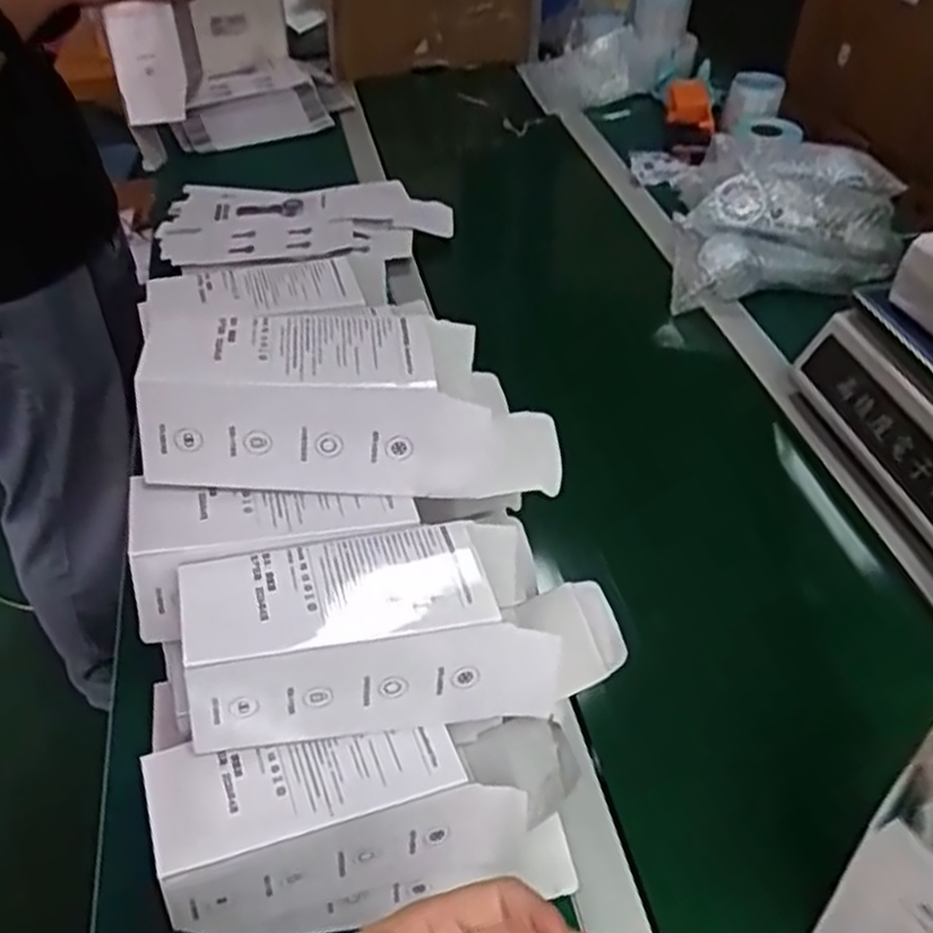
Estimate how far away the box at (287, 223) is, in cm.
113.0
